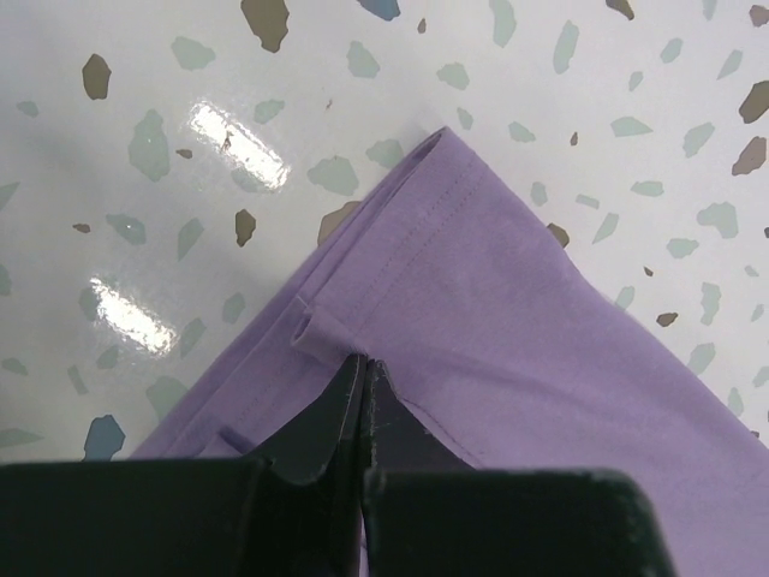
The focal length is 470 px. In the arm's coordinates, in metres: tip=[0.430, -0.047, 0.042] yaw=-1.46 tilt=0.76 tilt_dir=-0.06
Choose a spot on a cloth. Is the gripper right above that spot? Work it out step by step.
Cloth: pixel (445, 281)
Spot straight below the gripper: (356, 351)
Error right in the picture ≈ 0.032 m
Error up in the picture ≈ 0.026 m
Picture right, in the arm's axes = (cos(yaw), sin(yaw)) = (cos(-1.46), sin(-1.46)) = (0.111, -0.994)
Picture up, in the arm's axes = (-sin(yaw), cos(yaw)) = (0.994, 0.111)
Move = error right · picture right + error up · picture up = 0.032 · (0.111, -0.994) + 0.026 · (0.994, 0.111) = (0.029, -0.029) m
New position = tip + move = (0.430, -0.047) + (0.029, -0.029) = (0.459, -0.076) m
Length of the move = √(0.029² + (-0.029)²) = 0.041 m
Lined up (within 0.02 m)? 0.041 ≥ 0.02, so no
